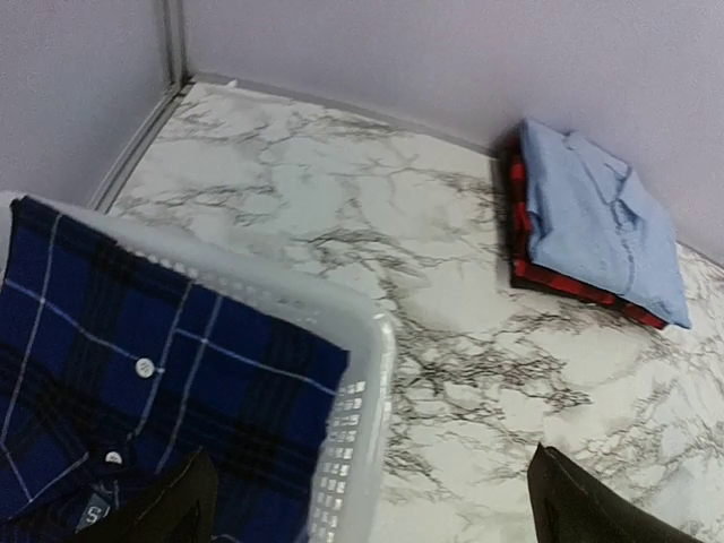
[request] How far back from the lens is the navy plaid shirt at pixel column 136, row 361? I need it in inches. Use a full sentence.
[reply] The navy plaid shirt at pixel column 136, row 361 is at a depth of 8.3 inches.
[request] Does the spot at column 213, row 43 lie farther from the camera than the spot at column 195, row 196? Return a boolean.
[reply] true
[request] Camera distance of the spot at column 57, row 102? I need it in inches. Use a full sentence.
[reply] The spot at column 57, row 102 appears at a camera distance of 10.4 inches.
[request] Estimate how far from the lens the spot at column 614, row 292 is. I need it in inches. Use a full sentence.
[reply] Seen from the camera, the spot at column 614, row 292 lies at a depth of 13.9 inches.
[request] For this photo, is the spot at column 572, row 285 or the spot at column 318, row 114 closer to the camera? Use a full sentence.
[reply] Comparing the spot at column 572, row 285 with the spot at column 318, row 114, the nearer to the camera is the spot at column 572, row 285.
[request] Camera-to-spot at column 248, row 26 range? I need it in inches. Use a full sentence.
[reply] The distance between the lens and the spot at column 248, row 26 is 15.7 inches.
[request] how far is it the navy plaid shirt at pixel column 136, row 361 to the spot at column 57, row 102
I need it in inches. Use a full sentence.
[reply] The actual distance between the navy plaid shirt at pixel column 136, row 361 and the spot at column 57, row 102 is close to 11.2 inches.
